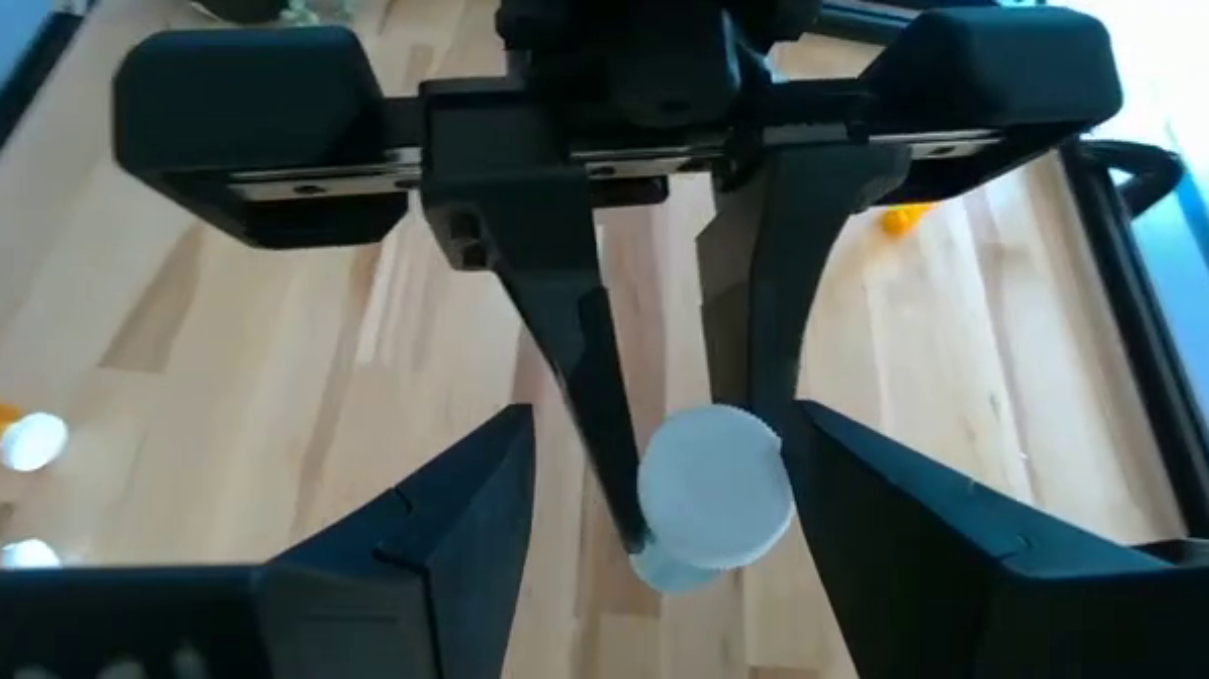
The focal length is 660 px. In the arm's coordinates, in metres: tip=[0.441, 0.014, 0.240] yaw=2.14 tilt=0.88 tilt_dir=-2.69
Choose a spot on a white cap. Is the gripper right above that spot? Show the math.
White cap: pixel (33, 443)
Going straight down, the gripper lands at: (671, 428)
Offset right in the image ≈ -0.249 m
Offset up in the image ≈ 0.057 m (as if seen from straight overhead; perspective puts the point's pixel below the landing spot)
Image right, in the arm's axes = (cos(yaw), sin(yaw)) = (cos(2.14), sin(2.14)) = (-0.539, 0.842)
Image up, in the arm's axes = (-sin(yaw), cos(yaw)) = (-0.842, -0.539)
Move = offset right · image right + offset up · image up = -0.249 · (-0.539, 0.842) + 0.057 · (-0.842, -0.539) = (0.086, -0.240) m
Target = tip + move = (0.441, 0.014) + (0.086, -0.240) = (0.527, -0.226) m
Distance to move = √(0.086² + (-0.240)²) = 0.255 m
Lined up (within 0.02 m)? 0.255 ≥ 0.02, so no
